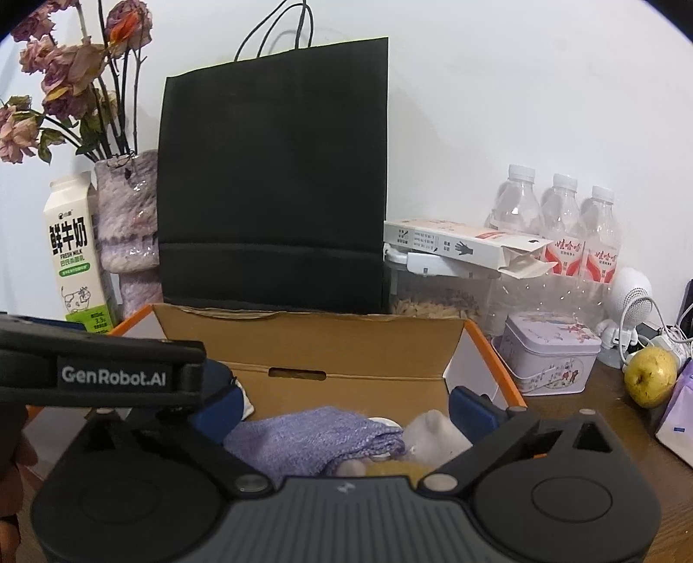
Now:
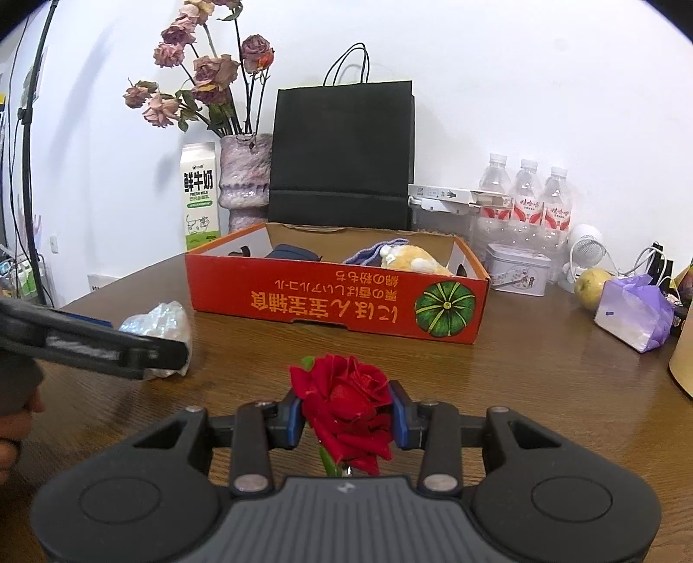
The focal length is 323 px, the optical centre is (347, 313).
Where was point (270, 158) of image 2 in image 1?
[157, 191]
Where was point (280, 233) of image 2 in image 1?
[176, 320]
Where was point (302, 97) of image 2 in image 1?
[203, 85]
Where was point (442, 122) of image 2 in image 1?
[431, 113]
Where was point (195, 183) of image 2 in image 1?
[64, 239]
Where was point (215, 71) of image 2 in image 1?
[67, 66]
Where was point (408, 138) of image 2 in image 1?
[382, 142]
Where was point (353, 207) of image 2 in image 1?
[287, 271]
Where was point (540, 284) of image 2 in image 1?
[584, 377]
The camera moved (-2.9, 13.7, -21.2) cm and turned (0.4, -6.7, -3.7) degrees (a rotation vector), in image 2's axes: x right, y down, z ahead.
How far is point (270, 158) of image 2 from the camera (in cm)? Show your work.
Match in image 1: (157, 191)
Lens distortion: too large to triangulate
Depth by eye ≈ 53.3 cm
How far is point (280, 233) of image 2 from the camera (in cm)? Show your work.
Match in image 1: (176, 320)
Lens distortion: too large to triangulate
Depth by eye ≈ 53.8 cm
